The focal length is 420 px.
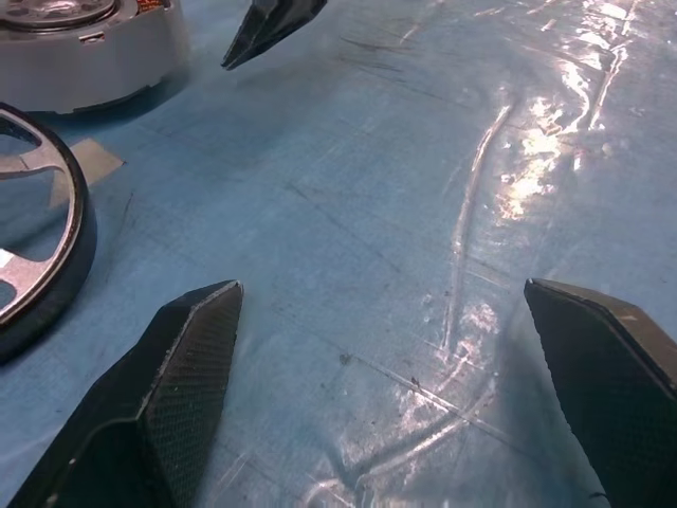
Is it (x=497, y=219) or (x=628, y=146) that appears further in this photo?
(x=628, y=146)

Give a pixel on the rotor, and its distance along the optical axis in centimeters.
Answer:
(42, 243), 12.1 centimeters

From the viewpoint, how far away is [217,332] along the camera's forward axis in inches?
3.36

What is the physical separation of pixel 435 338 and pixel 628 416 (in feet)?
0.157

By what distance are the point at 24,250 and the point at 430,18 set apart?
237 mm

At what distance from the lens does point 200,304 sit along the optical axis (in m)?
0.079

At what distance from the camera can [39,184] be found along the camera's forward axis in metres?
0.138

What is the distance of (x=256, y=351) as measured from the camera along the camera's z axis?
103 millimetres

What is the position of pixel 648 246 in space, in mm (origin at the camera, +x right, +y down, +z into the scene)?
(100, -3, 132)

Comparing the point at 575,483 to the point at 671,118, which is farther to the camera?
the point at 671,118

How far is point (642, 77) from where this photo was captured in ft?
0.682

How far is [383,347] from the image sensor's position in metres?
0.107

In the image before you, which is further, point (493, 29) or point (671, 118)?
point (493, 29)

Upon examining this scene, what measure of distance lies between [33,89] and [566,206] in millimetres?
194

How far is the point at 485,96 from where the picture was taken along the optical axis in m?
0.188

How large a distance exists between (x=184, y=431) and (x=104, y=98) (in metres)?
0.143

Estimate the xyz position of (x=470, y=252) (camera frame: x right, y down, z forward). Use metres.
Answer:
(0.040, -0.001, 0.128)

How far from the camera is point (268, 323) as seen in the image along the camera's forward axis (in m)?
0.109
